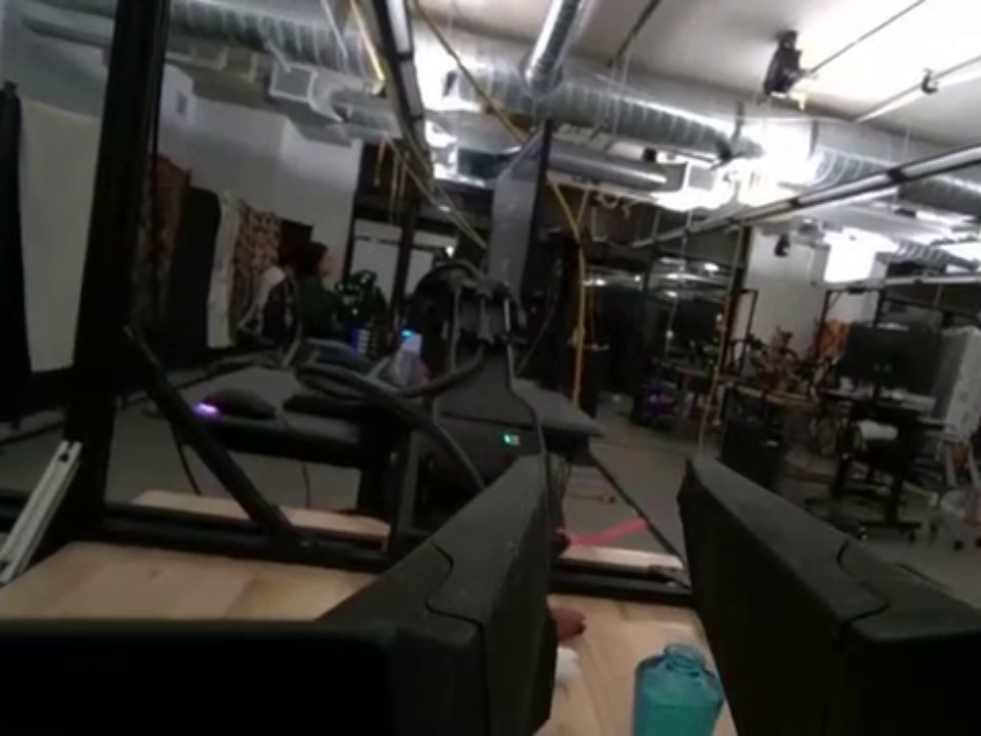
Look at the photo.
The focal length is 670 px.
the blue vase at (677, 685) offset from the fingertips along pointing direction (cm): 27.9
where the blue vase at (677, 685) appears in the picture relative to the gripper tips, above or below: below
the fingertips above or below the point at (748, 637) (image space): above
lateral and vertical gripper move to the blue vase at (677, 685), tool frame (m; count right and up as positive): 0.077, -0.332
